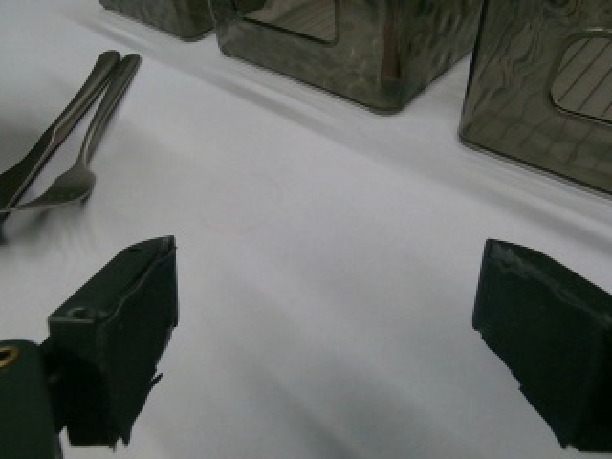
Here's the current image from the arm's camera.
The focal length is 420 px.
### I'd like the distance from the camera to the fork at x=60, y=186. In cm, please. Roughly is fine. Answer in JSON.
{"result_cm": 21}

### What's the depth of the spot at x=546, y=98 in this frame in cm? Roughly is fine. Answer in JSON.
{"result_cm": 17}

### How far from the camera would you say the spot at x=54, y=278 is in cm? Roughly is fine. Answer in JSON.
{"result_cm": 17}

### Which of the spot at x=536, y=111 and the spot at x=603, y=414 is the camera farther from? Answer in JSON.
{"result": "spot at x=536, y=111"}

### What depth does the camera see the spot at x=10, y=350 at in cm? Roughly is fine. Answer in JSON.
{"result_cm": 6}

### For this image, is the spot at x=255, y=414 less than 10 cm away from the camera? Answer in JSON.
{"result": false}

